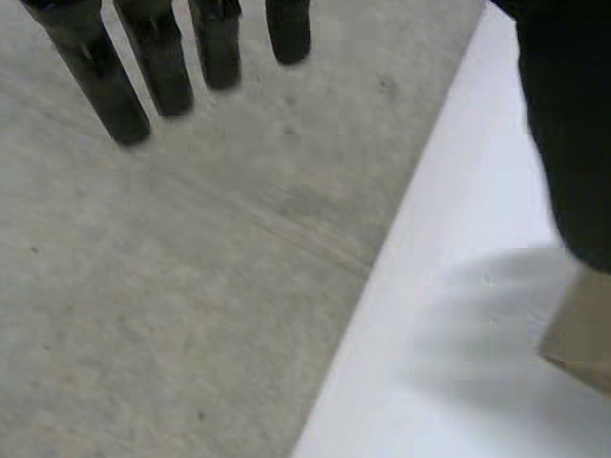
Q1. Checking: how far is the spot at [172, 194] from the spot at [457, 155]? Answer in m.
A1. approx. 0.288 m

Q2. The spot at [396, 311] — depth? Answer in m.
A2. approx. 0.389 m

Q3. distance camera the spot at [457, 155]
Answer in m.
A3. approx. 0.427 m

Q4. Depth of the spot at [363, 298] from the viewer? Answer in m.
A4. approx. 0.497 m

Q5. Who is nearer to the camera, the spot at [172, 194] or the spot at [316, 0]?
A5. the spot at [172, 194]

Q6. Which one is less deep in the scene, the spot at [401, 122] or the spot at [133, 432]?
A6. the spot at [133, 432]

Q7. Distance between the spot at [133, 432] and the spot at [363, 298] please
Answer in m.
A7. approx. 0.265 m

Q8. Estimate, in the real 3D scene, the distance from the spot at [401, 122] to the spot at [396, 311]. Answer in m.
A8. approx. 0.264 m

